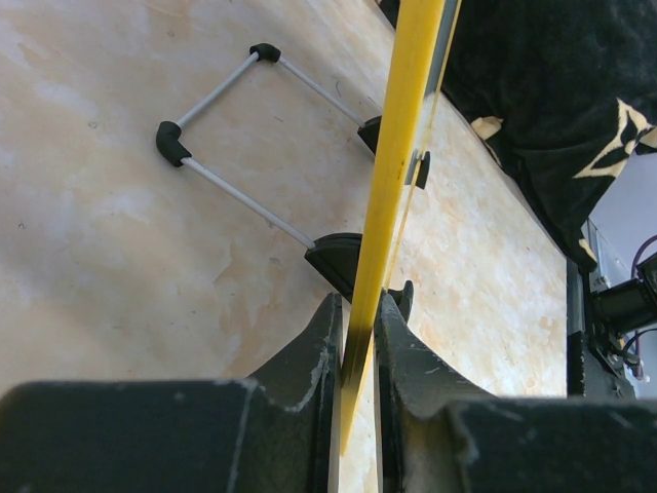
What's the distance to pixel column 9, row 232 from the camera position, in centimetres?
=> About 17.1 centimetres.
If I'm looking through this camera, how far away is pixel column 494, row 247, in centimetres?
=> About 46.3 centimetres.
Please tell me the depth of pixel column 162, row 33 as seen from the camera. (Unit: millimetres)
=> About 276 millimetres.
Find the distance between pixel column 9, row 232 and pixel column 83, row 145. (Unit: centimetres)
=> About 5.5 centimetres.
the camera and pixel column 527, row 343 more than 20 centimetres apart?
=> Yep.
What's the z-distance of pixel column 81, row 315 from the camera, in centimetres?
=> About 17.4 centimetres.
